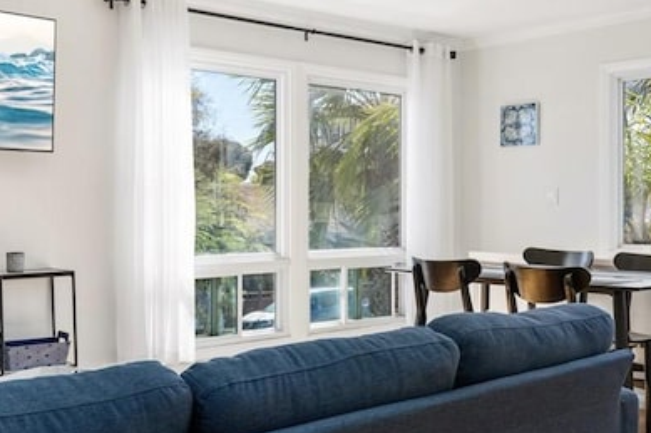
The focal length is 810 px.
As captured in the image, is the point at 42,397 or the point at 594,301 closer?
the point at 42,397

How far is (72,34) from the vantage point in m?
4.25

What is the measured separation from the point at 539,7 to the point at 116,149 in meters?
2.83

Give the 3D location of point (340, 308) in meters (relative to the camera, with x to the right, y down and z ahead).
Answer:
(0.10, 0.64, 5.64)

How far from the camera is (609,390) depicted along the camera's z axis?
7.23ft

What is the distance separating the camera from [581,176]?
220 inches

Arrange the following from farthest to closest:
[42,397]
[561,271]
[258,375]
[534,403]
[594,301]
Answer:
[594,301]
[561,271]
[534,403]
[258,375]
[42,397]

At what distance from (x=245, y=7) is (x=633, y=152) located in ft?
8.77

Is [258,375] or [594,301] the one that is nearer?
[258,375]

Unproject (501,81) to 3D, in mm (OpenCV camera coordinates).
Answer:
(1282, -995, 6042)

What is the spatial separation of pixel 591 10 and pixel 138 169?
3088 mm

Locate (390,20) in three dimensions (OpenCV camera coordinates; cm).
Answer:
(45, -135, 561)

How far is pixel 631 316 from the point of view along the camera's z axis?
4.91 m

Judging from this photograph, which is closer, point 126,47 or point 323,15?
point 126,47

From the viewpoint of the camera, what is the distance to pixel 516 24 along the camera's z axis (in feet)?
18.8

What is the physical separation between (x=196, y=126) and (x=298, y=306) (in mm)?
1368

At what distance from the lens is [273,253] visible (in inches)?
208

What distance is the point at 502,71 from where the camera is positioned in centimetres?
603

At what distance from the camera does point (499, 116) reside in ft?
19.9

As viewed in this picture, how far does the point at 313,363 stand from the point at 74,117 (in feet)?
10.0

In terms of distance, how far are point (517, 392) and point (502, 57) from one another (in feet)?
14.7

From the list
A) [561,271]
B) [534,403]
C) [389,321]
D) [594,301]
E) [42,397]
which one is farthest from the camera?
[389,321]

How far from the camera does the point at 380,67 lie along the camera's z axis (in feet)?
19.1
